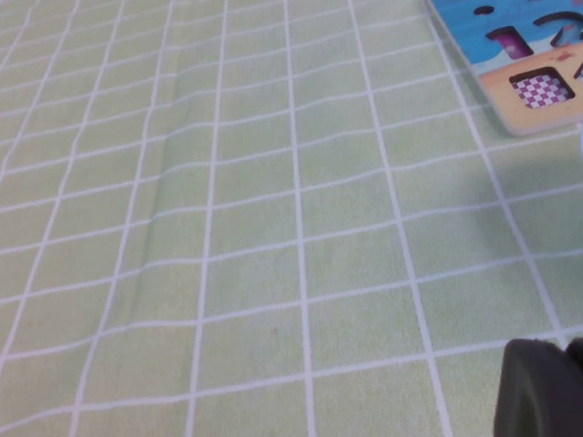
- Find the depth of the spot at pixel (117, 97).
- about 544 millimetres
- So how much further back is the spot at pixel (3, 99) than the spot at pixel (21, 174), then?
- about 102 millimetres
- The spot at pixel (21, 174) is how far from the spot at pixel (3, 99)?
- about 134 millimetres
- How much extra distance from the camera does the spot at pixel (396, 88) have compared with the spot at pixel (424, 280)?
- about 129 millimetres
